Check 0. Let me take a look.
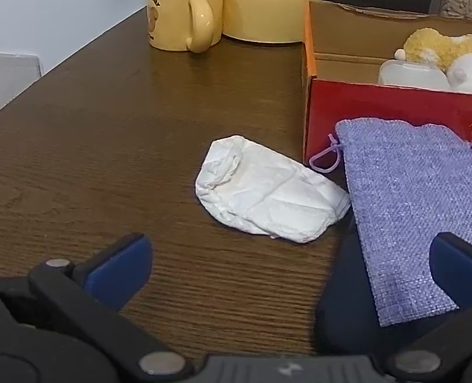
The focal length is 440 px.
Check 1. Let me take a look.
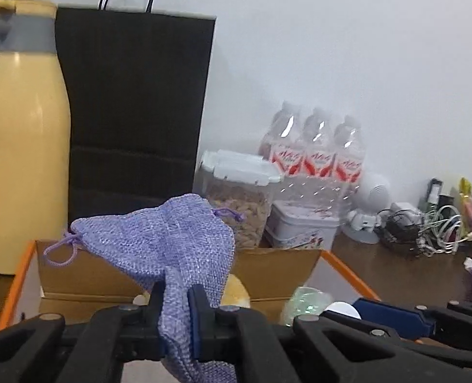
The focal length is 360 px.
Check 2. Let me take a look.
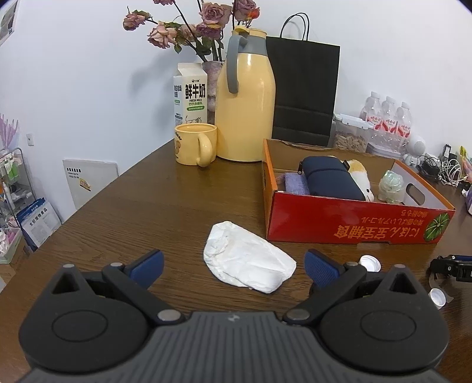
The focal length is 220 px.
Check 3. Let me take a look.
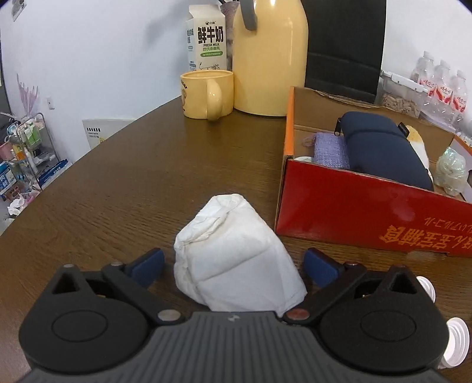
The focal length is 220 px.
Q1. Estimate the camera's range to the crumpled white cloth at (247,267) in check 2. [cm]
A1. About 21.9cm.

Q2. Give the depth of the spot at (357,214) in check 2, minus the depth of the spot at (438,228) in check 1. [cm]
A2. -46.0cm.

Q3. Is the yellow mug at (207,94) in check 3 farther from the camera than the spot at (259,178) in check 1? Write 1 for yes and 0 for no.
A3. 0

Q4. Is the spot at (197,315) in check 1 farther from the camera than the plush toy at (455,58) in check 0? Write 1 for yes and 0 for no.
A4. 0

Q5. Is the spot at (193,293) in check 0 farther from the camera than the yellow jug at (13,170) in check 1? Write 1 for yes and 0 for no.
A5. 0

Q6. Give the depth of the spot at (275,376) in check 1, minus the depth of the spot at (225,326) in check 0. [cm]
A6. -14.6cm.

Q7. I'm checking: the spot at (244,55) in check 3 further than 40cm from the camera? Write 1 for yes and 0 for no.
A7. 0

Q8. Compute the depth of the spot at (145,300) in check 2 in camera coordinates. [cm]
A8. About 6.6cm.

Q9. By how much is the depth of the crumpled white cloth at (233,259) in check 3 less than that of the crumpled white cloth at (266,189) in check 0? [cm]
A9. 15.2cm.

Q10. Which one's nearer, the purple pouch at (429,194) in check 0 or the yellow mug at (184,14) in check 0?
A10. The purple pouch.

